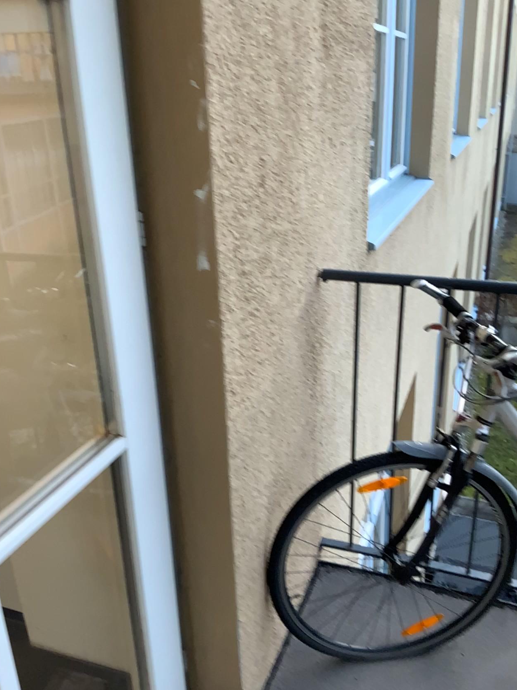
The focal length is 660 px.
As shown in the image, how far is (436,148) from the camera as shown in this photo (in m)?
4.27

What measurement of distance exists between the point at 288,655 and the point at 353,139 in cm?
170

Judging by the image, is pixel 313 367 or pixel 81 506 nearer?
pixel 81 506

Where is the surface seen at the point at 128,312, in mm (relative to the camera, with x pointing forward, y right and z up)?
(1250, -248, 62)

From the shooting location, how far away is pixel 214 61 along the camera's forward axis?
1.20m

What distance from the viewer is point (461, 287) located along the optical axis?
5.91 ft

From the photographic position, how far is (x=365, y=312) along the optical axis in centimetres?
320

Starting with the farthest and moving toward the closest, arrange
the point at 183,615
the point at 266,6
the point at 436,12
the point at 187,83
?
the point at 436,12
the point at 183,615
the point at 266,6
the point at 187,83

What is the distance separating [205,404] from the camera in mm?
1399

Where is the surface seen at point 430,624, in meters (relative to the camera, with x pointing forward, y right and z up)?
(1.95, 0.51, -0.82)

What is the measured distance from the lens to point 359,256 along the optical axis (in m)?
2.57

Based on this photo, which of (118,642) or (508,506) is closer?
(508,506)

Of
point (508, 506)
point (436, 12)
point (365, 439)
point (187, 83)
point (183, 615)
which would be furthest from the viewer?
point (436, 12)

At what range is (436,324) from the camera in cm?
168

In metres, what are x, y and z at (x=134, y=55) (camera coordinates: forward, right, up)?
(1.13, -0.21, 0.50)

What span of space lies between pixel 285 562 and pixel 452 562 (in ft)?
1.85

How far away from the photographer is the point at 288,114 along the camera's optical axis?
1644 millimetres

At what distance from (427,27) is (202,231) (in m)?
3.37

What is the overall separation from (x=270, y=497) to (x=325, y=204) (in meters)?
0.90

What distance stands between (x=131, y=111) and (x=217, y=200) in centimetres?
23

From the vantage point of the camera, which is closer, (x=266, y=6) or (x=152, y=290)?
(x=152, y=290)

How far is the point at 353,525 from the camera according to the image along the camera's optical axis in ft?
9.48

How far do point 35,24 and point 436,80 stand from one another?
345cm
